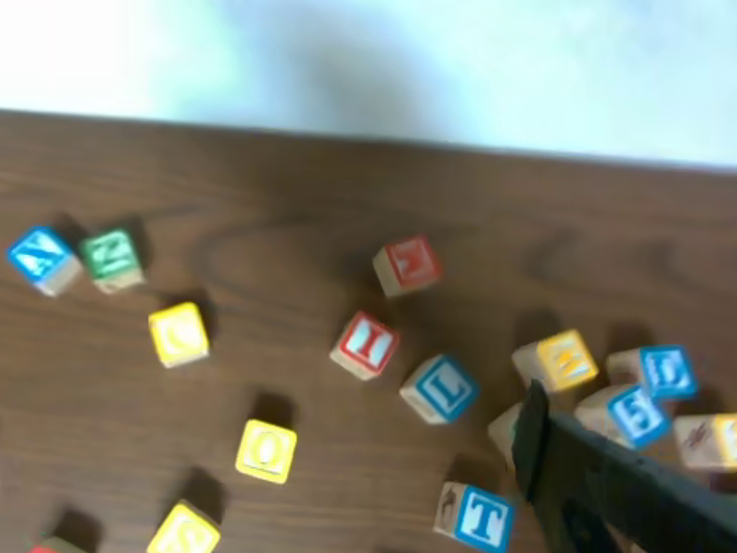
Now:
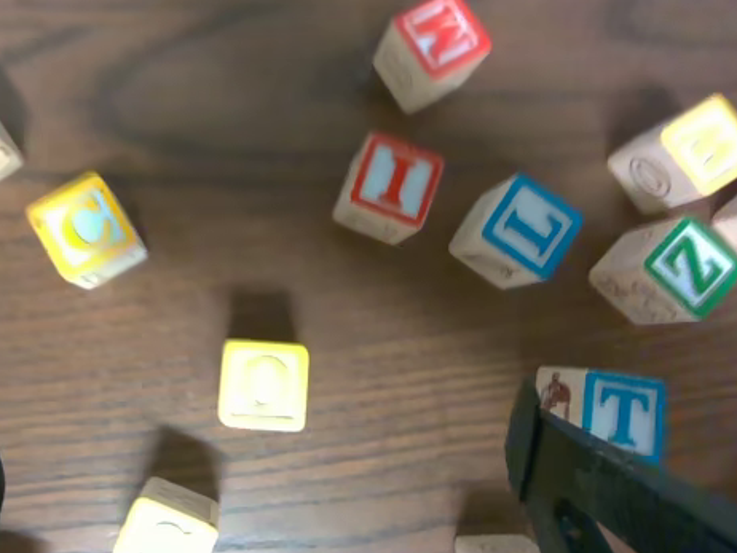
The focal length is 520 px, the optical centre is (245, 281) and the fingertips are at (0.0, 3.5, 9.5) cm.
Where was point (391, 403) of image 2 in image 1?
[343, 485]
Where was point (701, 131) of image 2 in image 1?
[561, 349]
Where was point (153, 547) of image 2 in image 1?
[178, 543]
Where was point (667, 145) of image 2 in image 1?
[540, 353]
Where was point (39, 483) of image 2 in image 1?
[109, 487]
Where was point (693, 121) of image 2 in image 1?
[557, 342]
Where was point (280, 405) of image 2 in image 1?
[274, 465]
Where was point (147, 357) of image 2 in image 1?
[196, 419]
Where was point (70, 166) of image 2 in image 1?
[172, 289]
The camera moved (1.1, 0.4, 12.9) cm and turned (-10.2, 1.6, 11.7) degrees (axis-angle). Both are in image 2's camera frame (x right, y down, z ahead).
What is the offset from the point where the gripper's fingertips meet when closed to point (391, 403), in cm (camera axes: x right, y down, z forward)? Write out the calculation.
Match in image 1: (343, 485)
Lens distortion: small
With the camera's turn undone = (343, 485) rotated by (10.2, -1.6, -11.7) degrees = (352, 363)
Parallax in y = 363 − 403 = -40 px
Pixels from centre = 363 − 281 = 82 px
Depth = (focal length × move down − pixels from centre × move ahead) / parallax = (520 × 0.4 − 82 × 12.9) / (-40) = (208 − 1057.8) / (-40) = -849.8 / (-40) = 21.2 cm
Right of the camera = (x − centre x) × depth / focal length = (391 − 245) × 21.2 / 520 = 6.0 cm
Down from the camera = (y − centre y) × depth / focal length = (403 − 281) × 21.2 / 520 = 5.0 cm
Offset = (right, down, depth) − fingertips = (6.0, 5.0, 21.2) − (0.0, 3.5, 9.5) = (6.0, 1.5, 11.7) cm
Between the fingers? no
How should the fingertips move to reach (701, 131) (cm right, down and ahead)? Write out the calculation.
Match in image 1: (561, 349)
Lens distortion: small
With the camera's turn undone = (561, 349) rotated by (10.2, -1.6, -11.7) degrees = (540, 193)
Parallax in x = 540 − 701 = -161 px
Pixels from centre = 540 − 245 = 295 px
Depth = (focal length × move right − pixels from centre × move ahead) / parallax = (520 × 1.1 − 295 × 12.9) / (-161) = (572 − 3805.5) / (-161) = -3233.5 / (-161) = 20.1 cm
Right of the camera ≈ 17.9 cm
Down from the camera ≈ -5.9 cm
Offset = (right, down, depth) − fingertips = (17.9, -5.9, 20.1) − (0.0, 3.5, 9.5) = (17.9, -9.4, 10.6) cm
Between the fingers? no
